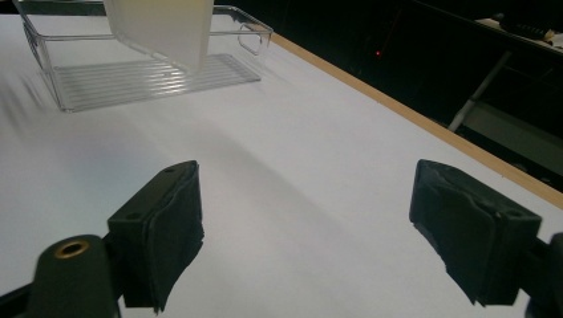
(1) Find the tray. Give the pixel, then the depth in cm.
Solution: column 145, row 73, 36.1 centimeters
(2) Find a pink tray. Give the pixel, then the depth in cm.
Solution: The camera can't see the pink tray from here.
